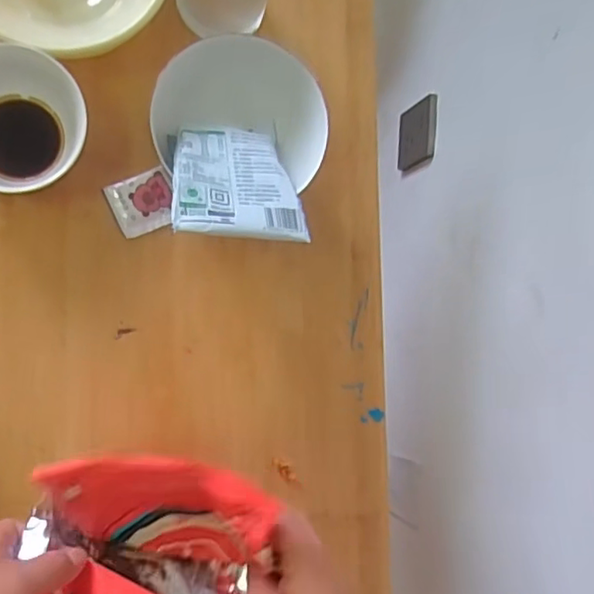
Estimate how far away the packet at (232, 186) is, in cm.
44.6
